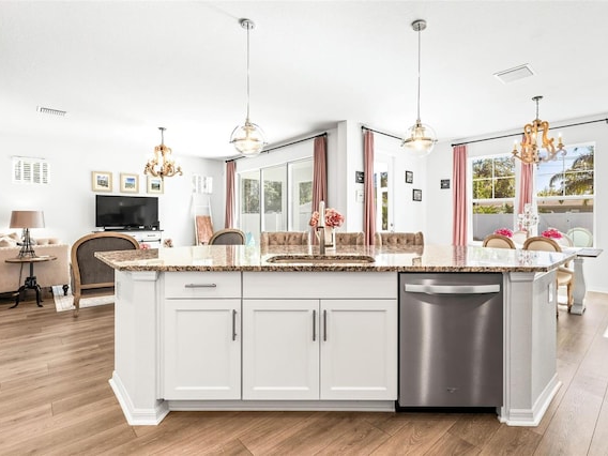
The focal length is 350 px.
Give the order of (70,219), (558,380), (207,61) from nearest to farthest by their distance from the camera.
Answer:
(558,380), (207,61), (70,219)

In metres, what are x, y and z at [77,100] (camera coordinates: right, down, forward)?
(-2.99, -1.69, 4.72)

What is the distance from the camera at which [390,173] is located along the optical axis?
655 cm

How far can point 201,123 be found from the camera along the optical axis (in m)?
5.82

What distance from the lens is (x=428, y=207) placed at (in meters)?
7.15

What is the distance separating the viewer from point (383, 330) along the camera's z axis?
1.93 m

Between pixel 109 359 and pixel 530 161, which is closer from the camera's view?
pixel 109 359

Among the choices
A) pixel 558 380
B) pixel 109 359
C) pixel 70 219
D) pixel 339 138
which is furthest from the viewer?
pixel 70 219

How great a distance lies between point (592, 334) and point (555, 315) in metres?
1.70

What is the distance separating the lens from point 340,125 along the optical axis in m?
5.62

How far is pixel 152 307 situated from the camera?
1952 mm

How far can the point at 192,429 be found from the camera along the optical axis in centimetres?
189

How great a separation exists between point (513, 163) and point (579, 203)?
4.02 feet

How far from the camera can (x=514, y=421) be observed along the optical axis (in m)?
1.86

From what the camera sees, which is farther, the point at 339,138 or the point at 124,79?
the point at 339,138

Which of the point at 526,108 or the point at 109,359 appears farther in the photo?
the point at 526,108

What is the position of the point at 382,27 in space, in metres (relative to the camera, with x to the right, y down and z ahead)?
(0.66, -1.68, 2.86)

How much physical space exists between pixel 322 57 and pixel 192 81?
1.62 meters

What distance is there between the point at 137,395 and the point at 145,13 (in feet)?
8.99

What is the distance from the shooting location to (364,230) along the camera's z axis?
226 inches

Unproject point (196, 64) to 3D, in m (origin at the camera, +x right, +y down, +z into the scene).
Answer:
(-1.10, -1.68, 3.62)

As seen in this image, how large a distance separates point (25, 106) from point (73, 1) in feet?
10.5

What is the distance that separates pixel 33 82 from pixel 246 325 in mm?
4181
